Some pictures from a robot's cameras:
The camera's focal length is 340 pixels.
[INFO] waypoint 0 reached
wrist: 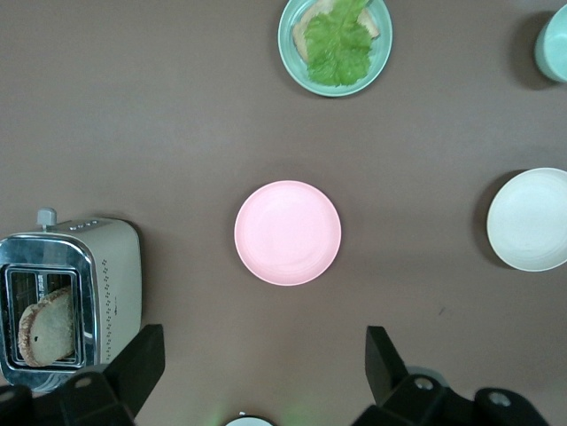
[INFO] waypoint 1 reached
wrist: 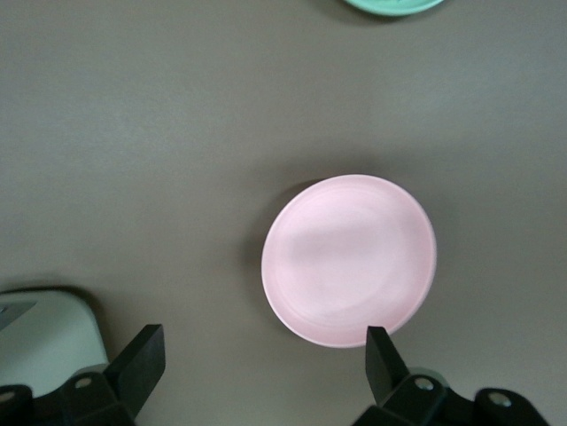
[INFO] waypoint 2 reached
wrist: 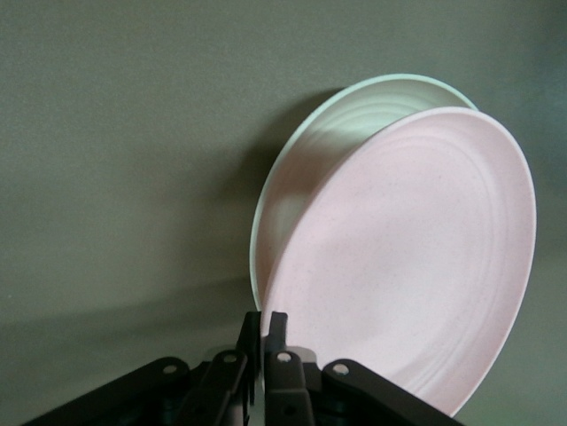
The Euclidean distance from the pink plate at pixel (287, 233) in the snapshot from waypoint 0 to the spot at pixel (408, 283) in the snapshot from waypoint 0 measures 26.1 centimeters.
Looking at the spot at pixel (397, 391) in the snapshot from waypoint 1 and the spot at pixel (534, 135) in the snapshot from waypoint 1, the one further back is the spot at pixel (534, 135) in the snapshot from waypoint 1.
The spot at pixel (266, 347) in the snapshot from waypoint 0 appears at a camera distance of 70.0 centimeters.
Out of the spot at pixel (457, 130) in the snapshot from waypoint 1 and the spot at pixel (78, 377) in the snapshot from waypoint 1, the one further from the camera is the spot at pixel (457, 130) in the snapshot from waypoint 1.
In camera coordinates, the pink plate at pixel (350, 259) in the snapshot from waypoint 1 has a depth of 40.3 centimeters.
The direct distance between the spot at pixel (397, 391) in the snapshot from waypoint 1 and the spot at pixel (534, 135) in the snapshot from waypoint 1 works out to 43.0 centimeters.
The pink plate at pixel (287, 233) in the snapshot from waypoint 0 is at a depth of 66.3 centimeters.
